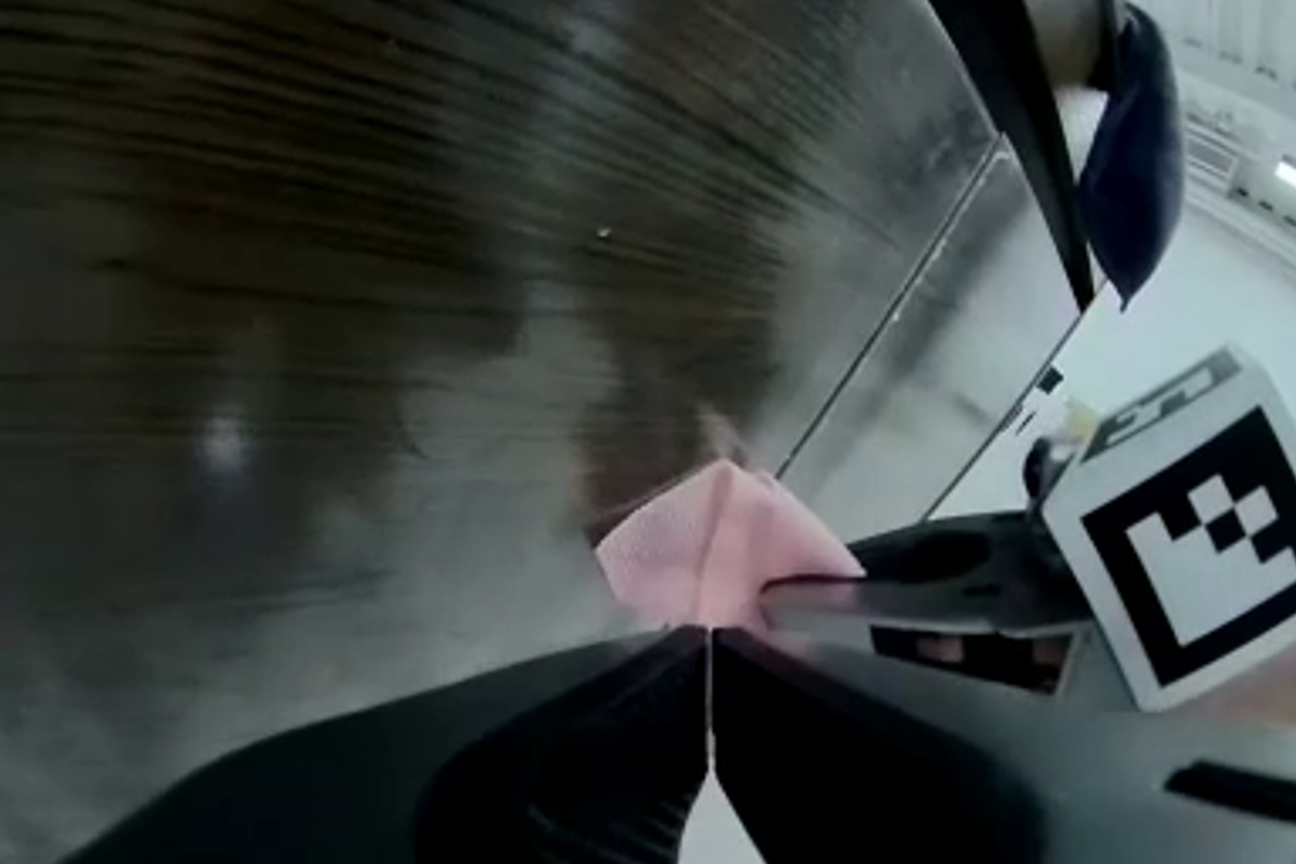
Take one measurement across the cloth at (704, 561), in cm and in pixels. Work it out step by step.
Actual size ~ 8.6 cm
Edge pixels: (623, 605), (807, 507)
Size in pixels = sqrt((807 - 623)**2 + (605 - 507)**2) = 208 px
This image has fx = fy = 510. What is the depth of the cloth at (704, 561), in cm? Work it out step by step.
Depth = focal length * actual size / size in pixels = 510 * 8.6 / 208 = 21.1 cm
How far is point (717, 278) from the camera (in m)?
0.125
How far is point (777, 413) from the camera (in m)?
0.189
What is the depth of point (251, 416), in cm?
7.5
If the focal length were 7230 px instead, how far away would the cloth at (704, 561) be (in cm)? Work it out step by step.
Depth = focal length * actual size / size in pixels = 7230 * 8.6 / 208 = 298.9 cm
